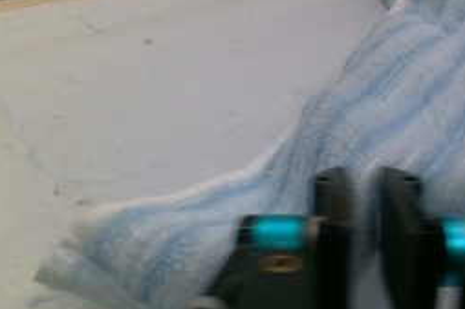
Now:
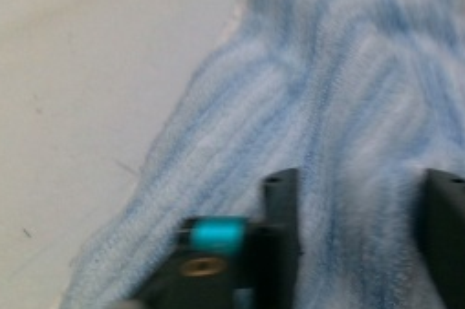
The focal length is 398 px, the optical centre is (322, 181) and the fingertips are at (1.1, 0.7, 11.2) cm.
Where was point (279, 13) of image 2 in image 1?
[435, 2]
